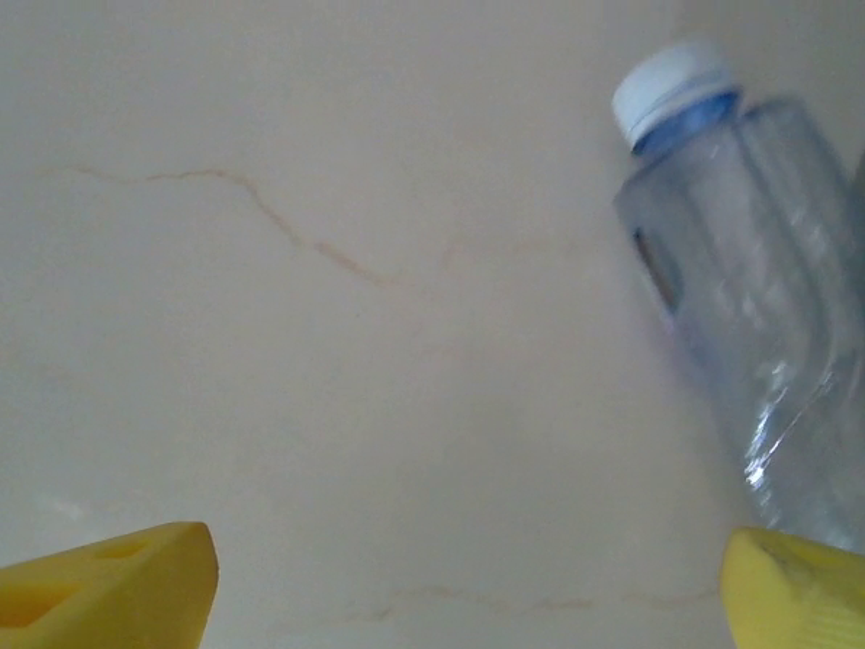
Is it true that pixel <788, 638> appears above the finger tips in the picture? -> No.
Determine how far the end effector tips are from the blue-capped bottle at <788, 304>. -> It measures 102 mm.
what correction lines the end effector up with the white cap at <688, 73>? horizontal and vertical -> 59 mm to the right and 70 mm up, then it's aligned.
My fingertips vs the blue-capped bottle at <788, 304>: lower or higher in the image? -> In the image, the fingertips appear lower than the blue-capped bottle at <788, 304>.
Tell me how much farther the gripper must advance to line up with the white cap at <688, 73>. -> I'd say 101 mm.
